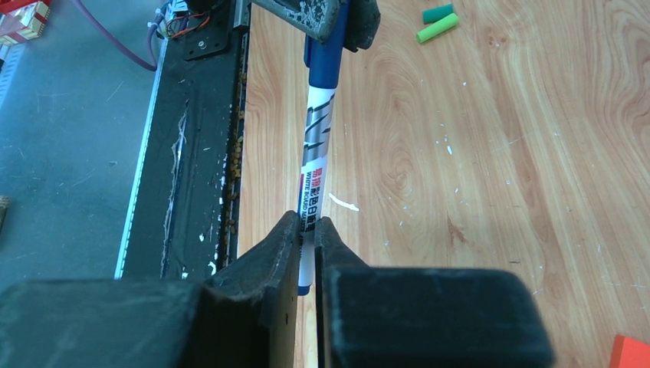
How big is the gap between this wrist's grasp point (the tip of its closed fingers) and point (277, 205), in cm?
18.3

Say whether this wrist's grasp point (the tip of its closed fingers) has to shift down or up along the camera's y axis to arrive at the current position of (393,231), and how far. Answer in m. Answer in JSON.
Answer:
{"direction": "down", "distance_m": 0.024}

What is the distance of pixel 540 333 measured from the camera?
3.1 centimetres

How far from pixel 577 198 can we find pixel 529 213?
36mm

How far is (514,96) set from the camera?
11.47 inches

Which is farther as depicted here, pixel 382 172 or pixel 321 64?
pixel 382 172

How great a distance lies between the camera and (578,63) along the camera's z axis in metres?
0.284

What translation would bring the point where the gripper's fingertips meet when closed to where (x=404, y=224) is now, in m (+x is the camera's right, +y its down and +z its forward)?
(0.077, 0.018, 0.134)

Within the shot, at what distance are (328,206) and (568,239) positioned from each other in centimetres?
19.1

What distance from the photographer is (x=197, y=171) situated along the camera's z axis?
0.376 metres

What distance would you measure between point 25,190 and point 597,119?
0.673 m

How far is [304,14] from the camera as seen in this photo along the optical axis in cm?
10.6

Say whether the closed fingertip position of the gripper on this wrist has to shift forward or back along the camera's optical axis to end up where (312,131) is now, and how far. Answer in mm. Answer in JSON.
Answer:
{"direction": "back", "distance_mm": 21}

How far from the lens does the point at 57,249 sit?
400 mm

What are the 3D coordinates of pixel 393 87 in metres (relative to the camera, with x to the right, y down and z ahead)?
(0.073, -0.097, 0.334)

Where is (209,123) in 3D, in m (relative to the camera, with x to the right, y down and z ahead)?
(-0.135, -0.070, 0.396)

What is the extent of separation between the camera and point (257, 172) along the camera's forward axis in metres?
0.349

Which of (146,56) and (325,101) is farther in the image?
(146,56)

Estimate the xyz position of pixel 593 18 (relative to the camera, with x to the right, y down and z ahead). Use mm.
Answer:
(245, -147, 293)

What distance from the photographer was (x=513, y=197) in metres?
0.264

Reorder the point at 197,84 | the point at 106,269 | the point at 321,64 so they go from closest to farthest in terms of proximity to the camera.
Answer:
the point at 321,64 → the point at 106,269 → the point at 197,84

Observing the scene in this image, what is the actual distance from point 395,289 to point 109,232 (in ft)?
1.434

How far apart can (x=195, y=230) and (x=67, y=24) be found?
529mm

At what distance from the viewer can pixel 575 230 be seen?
0.242 m

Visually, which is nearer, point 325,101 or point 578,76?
point 325,101

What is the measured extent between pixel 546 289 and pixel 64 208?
53.0 centimetres

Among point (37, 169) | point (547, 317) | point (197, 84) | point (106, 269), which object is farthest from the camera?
point (37, 169)
